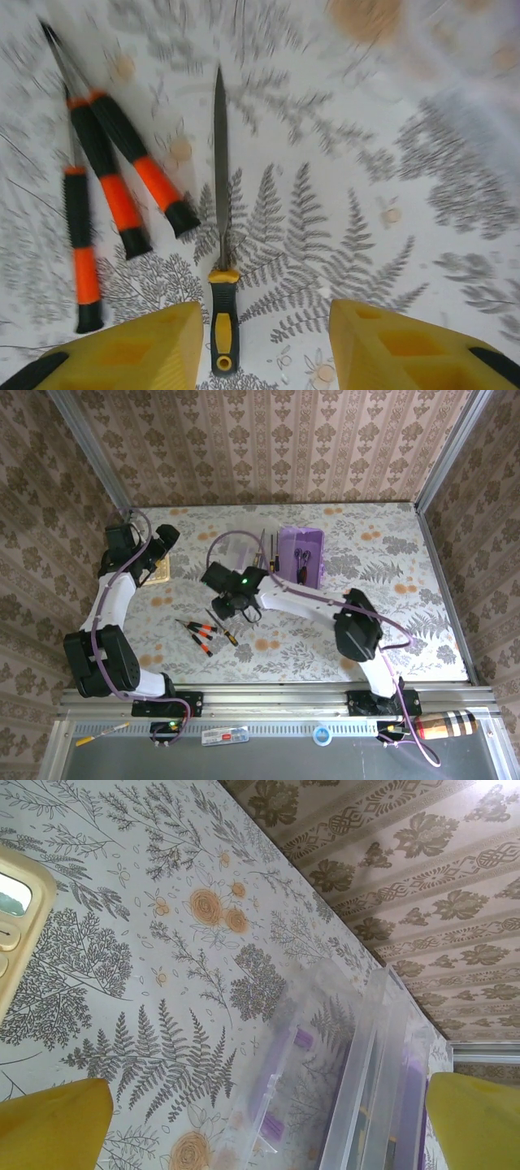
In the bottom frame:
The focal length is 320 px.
- The yellow calculator seen at <16, 926>: how far in front of the fingers, along the direction the hand points?
- 12.1 centimetres
- Tell me the sideways distance I'd have to cover to line up with the yellow calculator seen at <16, 926>.
- Left by 15.7 centimetres
- Along the gripper frame's vertical axis, how far is the yellow calculator seen at <16, 926> from where the gripper points?
- Up by 1.4 centimetres
